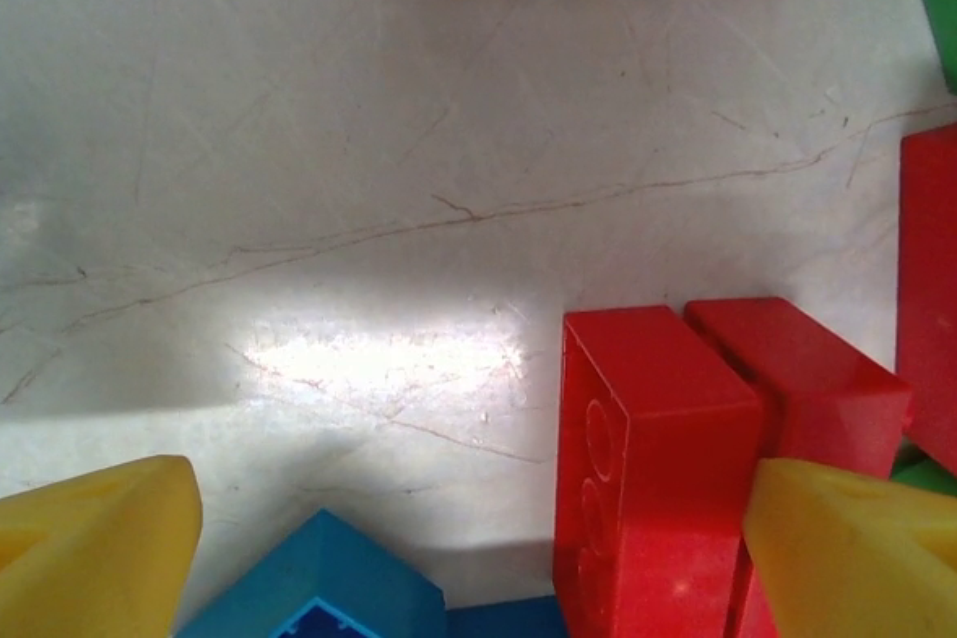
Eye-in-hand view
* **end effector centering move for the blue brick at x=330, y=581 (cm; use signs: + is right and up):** (-2.2, -1.9)
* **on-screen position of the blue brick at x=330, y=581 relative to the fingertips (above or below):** below
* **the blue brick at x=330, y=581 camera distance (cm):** 10.1
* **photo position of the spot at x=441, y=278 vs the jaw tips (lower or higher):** higher
